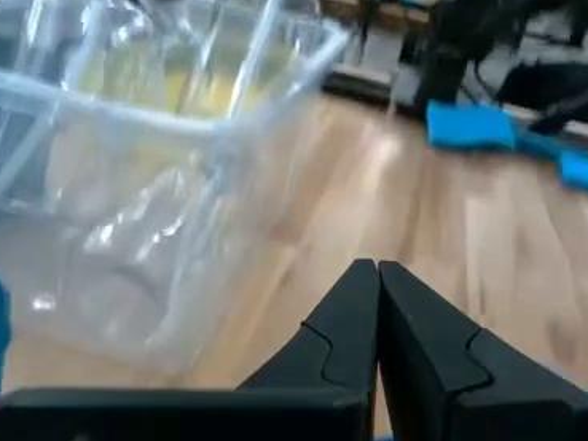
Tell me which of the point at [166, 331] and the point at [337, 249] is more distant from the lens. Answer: the point at [337, 249]
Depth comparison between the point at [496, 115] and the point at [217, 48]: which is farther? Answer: the point at [496, 115]
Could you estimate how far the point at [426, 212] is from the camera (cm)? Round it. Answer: 48 centimeters
